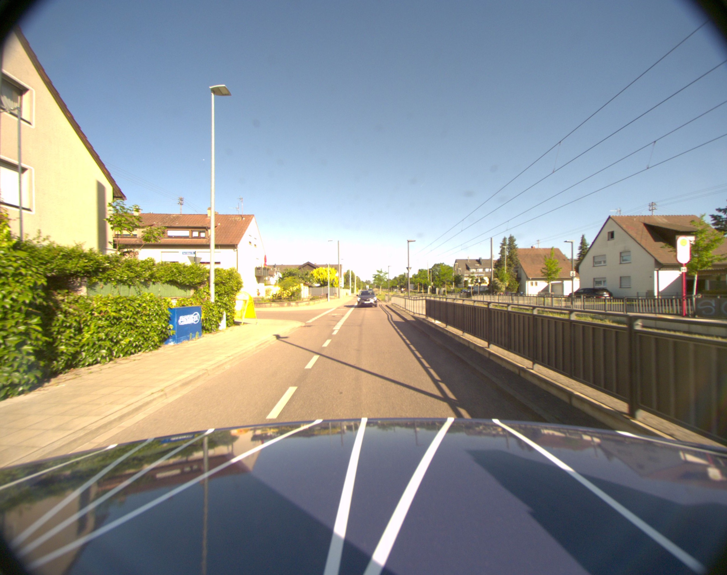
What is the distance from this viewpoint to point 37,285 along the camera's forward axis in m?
3.91

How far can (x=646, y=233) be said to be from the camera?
89.4ft

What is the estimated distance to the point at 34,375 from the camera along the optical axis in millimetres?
3959

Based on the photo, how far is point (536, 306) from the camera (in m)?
17.3

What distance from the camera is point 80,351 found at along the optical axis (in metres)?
4.75

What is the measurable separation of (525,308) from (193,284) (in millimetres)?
19452

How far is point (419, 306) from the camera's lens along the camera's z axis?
40.4 feet

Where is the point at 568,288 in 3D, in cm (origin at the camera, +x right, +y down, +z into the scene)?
(3354, -25, 4199)

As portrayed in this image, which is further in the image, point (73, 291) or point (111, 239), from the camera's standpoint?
point (111, 239)

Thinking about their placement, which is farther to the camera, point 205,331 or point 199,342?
point 205,331

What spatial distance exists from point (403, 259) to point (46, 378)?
4612 centimetres

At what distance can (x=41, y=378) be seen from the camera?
13.5ft

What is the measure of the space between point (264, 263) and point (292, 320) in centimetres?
2376

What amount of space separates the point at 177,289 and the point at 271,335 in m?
3.18

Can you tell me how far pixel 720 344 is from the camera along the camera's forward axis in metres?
6.88

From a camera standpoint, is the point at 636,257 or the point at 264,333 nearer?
the point at 264,333

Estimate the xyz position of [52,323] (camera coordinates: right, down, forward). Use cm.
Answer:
(-523, 54, 427)

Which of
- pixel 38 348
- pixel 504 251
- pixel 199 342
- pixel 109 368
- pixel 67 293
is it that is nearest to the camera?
pixel 38 348

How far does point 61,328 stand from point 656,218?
4617 cm

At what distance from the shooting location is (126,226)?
1067 centimetres

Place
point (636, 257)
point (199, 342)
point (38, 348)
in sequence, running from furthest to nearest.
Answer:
point (636, 257) → point (199, 342) → point (38, 348)

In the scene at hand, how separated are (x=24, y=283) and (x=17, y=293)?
19 cm

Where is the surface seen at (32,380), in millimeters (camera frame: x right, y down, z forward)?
(-5219, 1417, 4006)
